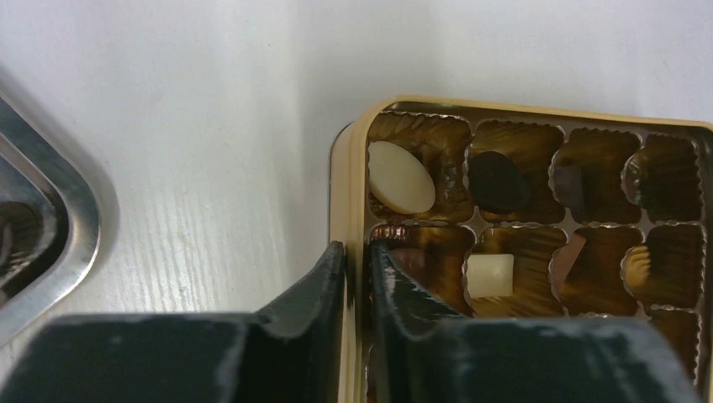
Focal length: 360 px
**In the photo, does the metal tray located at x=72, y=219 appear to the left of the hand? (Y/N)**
Y.

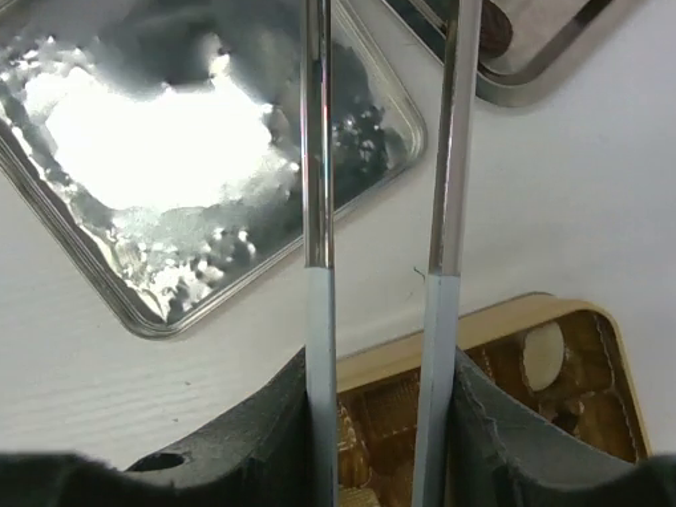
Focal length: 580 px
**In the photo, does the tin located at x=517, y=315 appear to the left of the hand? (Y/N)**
N.

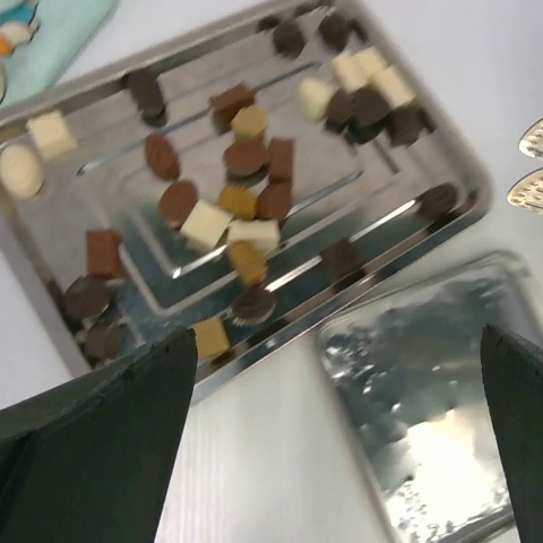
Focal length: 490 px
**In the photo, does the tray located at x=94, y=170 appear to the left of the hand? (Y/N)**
Y.

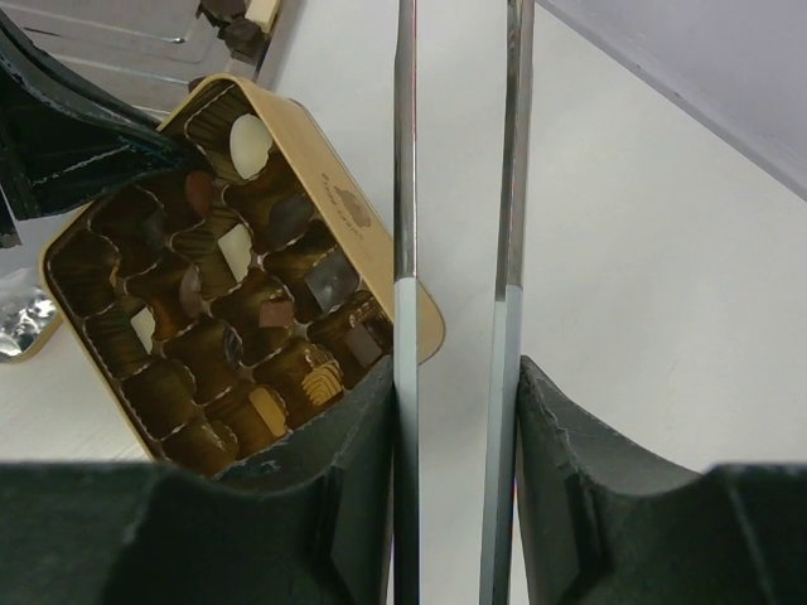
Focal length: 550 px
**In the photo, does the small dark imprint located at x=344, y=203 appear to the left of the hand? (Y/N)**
Y.

